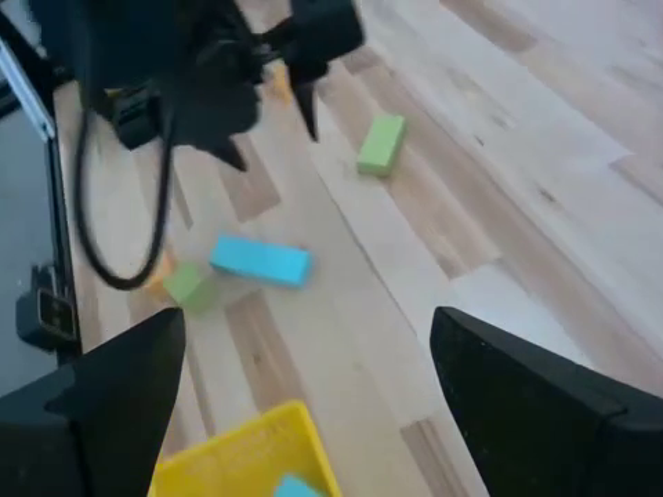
the green block at (380, 147), width
(Unit: centimetres) Answer in JSON.
=> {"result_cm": 3.2}
